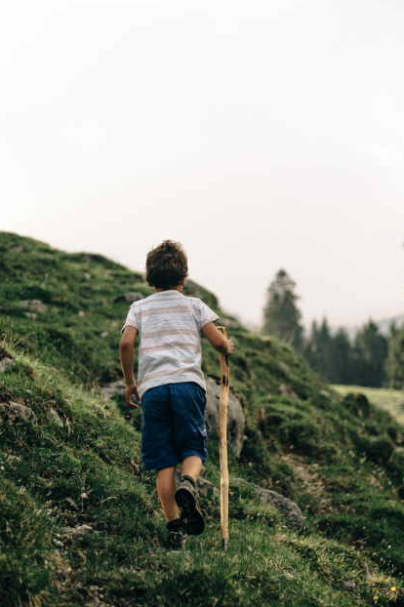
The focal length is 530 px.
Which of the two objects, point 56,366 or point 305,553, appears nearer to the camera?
point 305,553

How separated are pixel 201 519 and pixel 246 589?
70cm

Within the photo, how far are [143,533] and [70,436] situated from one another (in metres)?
1.71

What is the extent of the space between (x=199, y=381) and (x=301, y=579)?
2.22 meters

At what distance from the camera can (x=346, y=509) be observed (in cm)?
858

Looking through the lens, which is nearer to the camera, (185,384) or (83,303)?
(185,384)

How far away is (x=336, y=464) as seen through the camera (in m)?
10.3

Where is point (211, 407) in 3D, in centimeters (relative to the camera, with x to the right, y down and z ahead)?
(16, 182, 910)

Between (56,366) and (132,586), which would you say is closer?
(132,586)

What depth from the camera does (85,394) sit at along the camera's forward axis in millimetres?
8255

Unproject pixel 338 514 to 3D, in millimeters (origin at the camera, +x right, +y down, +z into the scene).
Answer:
(2198, 3418, 8375)

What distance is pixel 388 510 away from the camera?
336 inches

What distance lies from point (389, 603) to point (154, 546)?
2.75 metres

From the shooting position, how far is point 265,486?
8.75 m

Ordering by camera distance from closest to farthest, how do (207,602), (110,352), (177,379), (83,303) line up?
(207,602) < (177,379) < (110,352) < (83,303)

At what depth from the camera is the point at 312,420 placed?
11.8 m

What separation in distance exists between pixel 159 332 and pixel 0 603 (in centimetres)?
260

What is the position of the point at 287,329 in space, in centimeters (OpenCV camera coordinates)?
(1116, 345, 6838)

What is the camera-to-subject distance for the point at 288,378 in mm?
15261

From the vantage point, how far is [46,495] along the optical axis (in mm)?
5314

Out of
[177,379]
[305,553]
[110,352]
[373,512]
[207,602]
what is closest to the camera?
[207,602]

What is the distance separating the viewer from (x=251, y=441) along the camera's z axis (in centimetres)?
957

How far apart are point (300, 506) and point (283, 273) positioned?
208 feet
